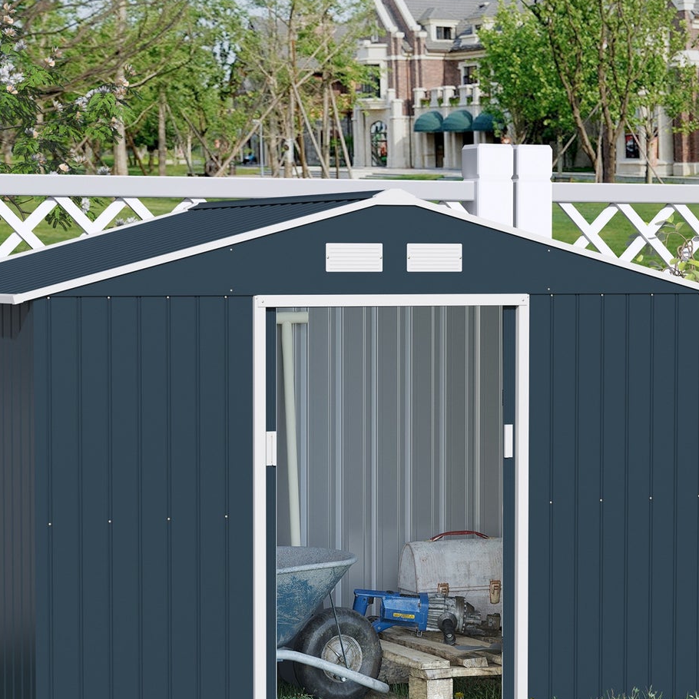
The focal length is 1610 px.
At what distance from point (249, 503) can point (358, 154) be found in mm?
60524

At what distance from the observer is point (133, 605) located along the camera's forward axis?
4.87 meters

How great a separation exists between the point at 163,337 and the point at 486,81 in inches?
1634

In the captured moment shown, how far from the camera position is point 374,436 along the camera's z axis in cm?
669

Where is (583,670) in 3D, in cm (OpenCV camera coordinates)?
(80, 109, 546)

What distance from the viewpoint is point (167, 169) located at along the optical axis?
46.1 metres

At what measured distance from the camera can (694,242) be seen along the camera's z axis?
7254mm

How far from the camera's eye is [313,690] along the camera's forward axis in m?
5.68

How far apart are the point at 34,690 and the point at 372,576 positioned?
84.9 inches

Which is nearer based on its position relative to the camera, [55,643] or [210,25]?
[55,643]

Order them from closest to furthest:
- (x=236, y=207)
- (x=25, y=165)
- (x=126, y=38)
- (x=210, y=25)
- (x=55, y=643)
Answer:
1. (x=55, y=643)
2. (x=236, y=207)
3. (x=25, y=165)
4. (x=126, y=38)
5. (x=210, y=25)

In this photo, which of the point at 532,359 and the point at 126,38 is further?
the point at 126,38

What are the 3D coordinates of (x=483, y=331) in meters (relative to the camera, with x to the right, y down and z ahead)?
(0.55, -0.07, 6.61)

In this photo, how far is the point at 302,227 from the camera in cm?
502

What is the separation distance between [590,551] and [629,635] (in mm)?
345

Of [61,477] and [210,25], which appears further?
[210,25]

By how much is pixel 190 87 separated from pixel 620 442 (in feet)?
80.3

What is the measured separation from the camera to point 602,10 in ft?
120

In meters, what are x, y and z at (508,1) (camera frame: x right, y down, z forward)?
(5.48, -12.00, 56.06)

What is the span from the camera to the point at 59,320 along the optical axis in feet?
15.6

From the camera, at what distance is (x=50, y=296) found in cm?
471

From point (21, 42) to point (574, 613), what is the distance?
30.0 feet

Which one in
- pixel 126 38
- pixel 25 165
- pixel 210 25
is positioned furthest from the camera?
pixel 210 25
